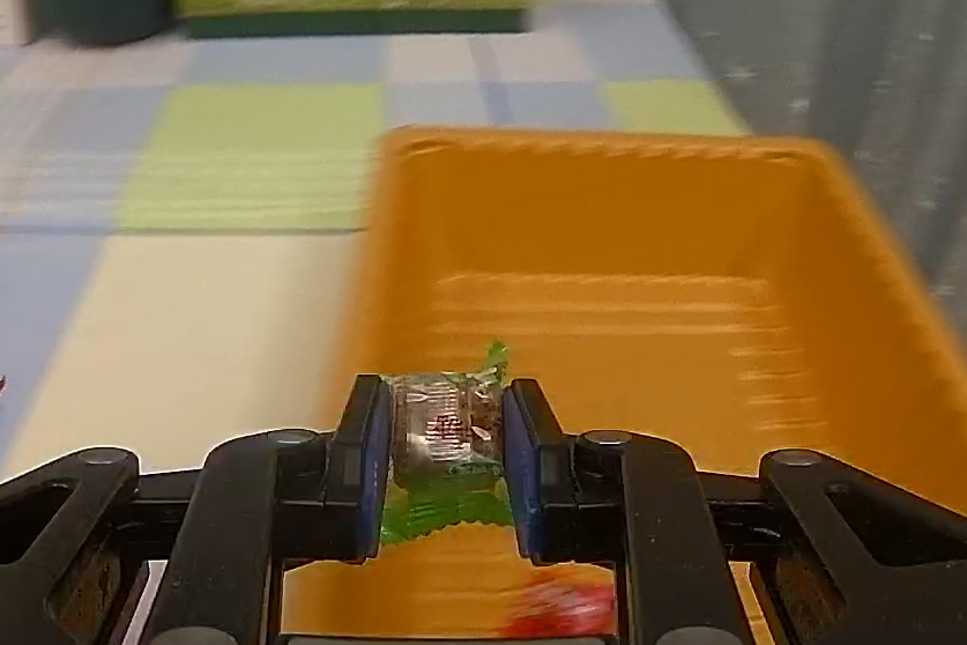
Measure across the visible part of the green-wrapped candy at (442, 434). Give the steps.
Real size: about 2.5 cm
Edge pixels: (441, 373), (444, 529)
Size in pixels = sqrt((444 - 441)^2 + (529 - 373)^2) = 156 px
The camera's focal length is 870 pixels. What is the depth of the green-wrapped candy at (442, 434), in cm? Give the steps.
Distance from the camera = focal length * real size / size in pixels = 870 * 2.5 / 156 = 13.9 cm
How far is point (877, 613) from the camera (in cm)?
5.7
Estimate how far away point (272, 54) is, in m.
0.63
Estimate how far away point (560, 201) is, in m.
0.40
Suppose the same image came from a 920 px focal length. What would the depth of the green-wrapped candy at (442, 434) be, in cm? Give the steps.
Distance from the camera = focal length * real size / size in pixels = 920 * 2.5 / 156 = 14.7 cm
